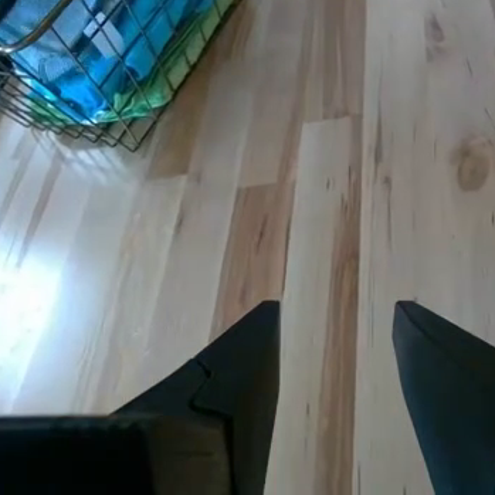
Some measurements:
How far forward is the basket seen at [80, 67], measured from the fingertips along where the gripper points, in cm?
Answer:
23.6
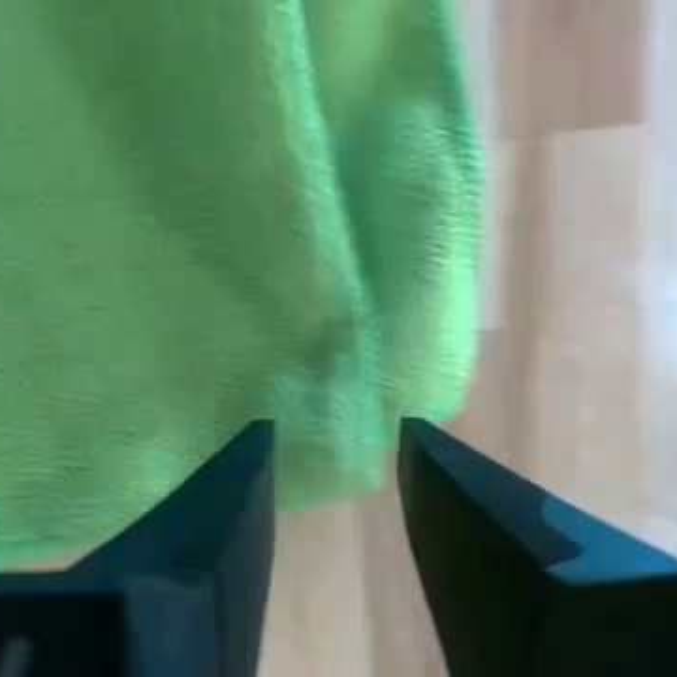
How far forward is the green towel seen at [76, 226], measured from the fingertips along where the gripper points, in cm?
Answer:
3.6
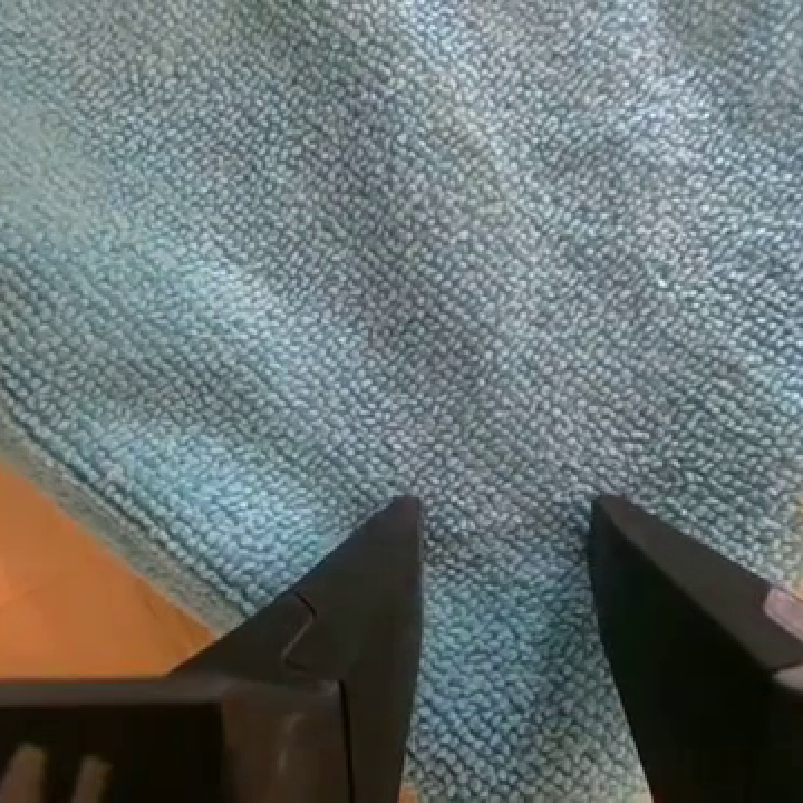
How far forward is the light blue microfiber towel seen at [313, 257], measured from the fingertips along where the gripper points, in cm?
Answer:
2.5
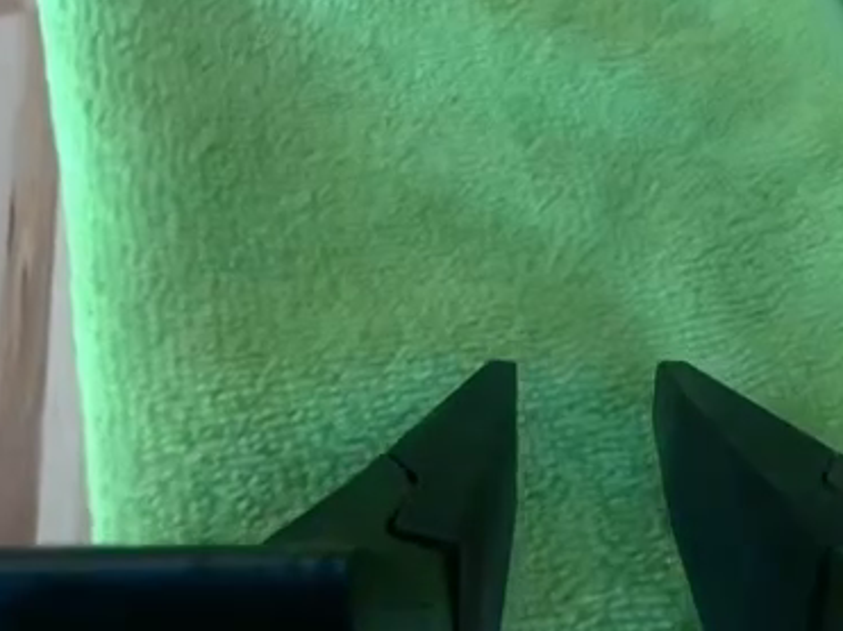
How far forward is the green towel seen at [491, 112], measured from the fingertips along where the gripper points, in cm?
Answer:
4.4
